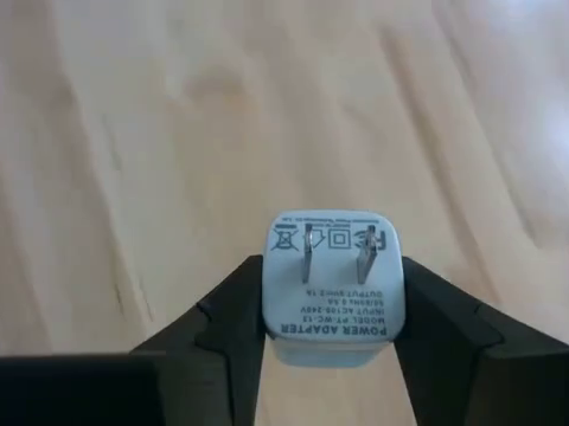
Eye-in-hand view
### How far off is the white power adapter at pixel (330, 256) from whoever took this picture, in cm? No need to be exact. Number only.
9

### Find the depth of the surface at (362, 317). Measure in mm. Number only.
84

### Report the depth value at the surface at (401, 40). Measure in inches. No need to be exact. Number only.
9

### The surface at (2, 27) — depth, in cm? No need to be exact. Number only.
21

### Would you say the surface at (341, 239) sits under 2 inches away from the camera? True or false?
false

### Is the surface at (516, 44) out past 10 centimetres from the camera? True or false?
true

